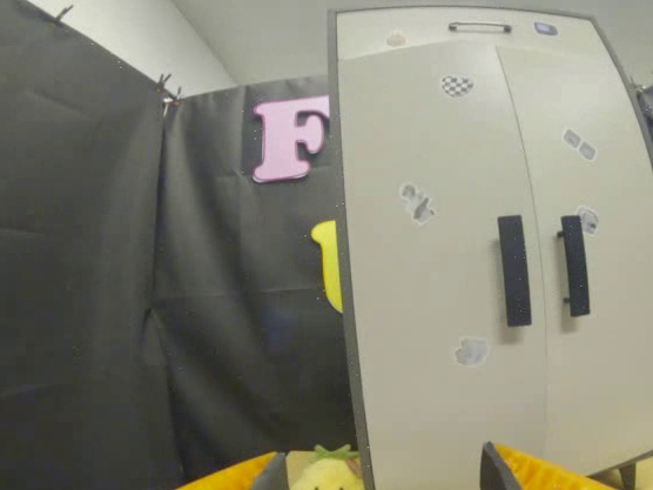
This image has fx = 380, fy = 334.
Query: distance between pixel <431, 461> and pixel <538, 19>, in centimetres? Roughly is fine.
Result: 95
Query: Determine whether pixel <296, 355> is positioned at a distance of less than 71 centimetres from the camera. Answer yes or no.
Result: No.
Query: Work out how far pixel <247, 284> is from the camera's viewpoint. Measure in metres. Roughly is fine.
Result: 1.18
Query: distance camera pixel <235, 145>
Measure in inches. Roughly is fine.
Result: 51
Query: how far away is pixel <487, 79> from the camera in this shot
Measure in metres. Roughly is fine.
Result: 0.49
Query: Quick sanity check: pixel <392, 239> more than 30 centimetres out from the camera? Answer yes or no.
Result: Yes.
